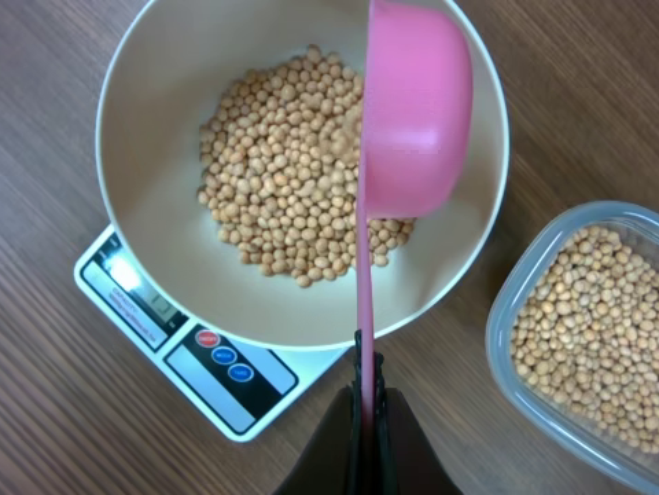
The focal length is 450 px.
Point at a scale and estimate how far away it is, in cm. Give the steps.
Position in the image: (242, 380)
Endpoints: (77, 283), (297, 398)
Span in the image = sqrt((297 - 77)**2 + (398 - 283)**2) = 248 px
Actual span ~ 15.1 cm
Distance from the camera = focal length * actual span / span in the image = 450 * 15.1 / 248 = 27.4 cm
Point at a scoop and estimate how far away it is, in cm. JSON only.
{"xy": [419, 63], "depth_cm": 12.2}
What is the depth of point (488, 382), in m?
0.287
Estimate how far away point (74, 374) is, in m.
0.284
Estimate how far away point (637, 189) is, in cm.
28.5
